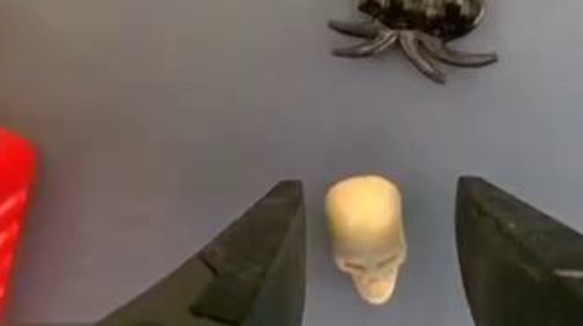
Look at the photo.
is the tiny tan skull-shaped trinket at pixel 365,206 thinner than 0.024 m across Yes.
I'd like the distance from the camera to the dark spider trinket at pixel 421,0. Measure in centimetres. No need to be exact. That's 11 cm.
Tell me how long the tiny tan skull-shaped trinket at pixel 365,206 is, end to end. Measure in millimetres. Approximately 25 mm.
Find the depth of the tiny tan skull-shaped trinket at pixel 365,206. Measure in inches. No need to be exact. The camera is 4 in from the tiny tan skull-shaped trinket at pixel 365,206.
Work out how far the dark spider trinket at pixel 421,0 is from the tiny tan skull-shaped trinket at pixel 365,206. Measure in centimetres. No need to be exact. About 4 cm, straight-line.
